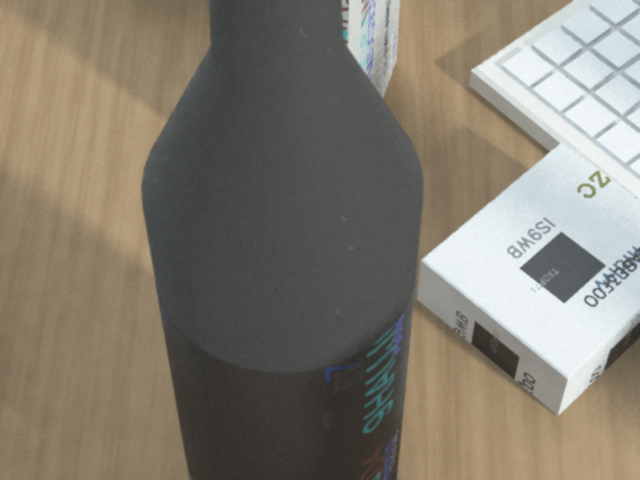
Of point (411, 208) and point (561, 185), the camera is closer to point (411, 208).
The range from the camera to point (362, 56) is 56.7 cm.
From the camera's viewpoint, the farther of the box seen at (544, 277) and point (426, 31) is point (426, 31).
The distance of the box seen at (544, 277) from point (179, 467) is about 15.8 cm.
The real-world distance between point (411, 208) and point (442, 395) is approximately 19.8 cm.
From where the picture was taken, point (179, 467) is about 54.1 cm away.
